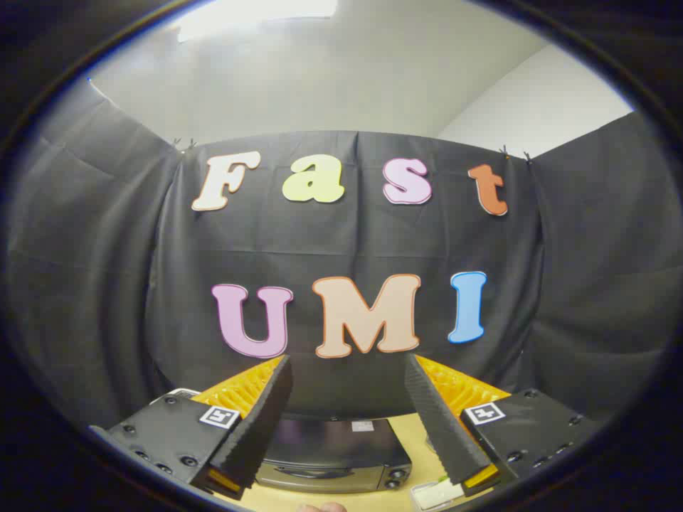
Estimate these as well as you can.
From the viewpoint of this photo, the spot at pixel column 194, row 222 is 83.8 centimetres away.
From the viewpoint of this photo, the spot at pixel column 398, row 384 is 69.7 centimetres away.
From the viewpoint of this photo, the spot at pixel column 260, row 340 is 73.2 centimetres away.
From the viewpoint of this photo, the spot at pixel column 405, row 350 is 73.3 centimetres away.
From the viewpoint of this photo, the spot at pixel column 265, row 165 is 92.1 centimetres away.
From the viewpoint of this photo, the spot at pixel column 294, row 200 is 87.2 centimetres away.
